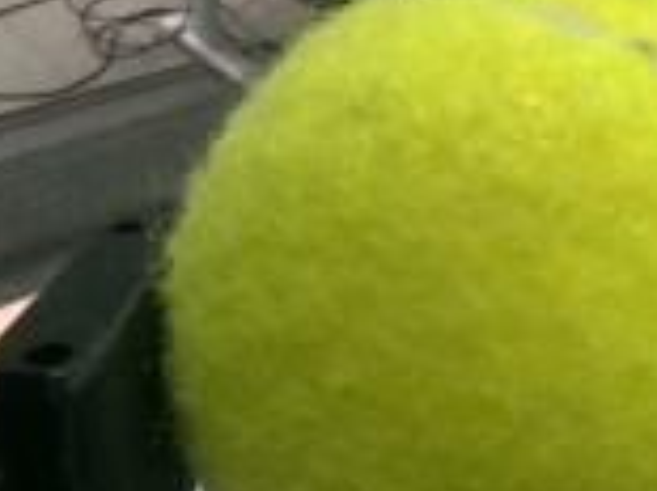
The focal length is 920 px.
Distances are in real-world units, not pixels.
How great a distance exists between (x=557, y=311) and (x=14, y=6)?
2368mm

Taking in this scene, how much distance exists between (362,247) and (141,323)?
0.030 meters

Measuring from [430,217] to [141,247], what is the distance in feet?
0.145

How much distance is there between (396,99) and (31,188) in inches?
66.81

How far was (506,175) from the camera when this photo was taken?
2.57 inches

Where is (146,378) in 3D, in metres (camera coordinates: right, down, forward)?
(-0.017, 0.013, 0.091)

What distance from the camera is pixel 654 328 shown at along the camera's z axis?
62mm

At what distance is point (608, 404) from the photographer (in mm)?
62

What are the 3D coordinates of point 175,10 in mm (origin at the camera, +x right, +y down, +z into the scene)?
(-341, -539, 2275)

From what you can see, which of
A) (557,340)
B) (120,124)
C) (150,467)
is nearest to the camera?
(557,340)

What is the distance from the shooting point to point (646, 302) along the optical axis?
0.062 meters

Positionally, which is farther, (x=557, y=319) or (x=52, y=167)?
(x=52, y=167)

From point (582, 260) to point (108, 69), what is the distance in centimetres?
207.2

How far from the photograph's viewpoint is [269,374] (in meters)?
0.075

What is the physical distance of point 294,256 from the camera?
0.073 meters

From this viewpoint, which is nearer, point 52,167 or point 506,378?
point 506,378

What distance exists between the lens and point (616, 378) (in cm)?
6.2

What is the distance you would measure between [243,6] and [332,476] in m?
2.312

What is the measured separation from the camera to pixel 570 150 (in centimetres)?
6.5

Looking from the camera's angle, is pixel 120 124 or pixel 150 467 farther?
pixel 120 124

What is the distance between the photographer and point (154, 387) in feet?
0.302

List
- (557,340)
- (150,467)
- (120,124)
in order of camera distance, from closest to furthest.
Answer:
1. (557,340)
2. (150,467)
3. (120,124)

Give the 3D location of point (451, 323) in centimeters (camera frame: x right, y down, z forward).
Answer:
(0.9, 0.6, 6.6)
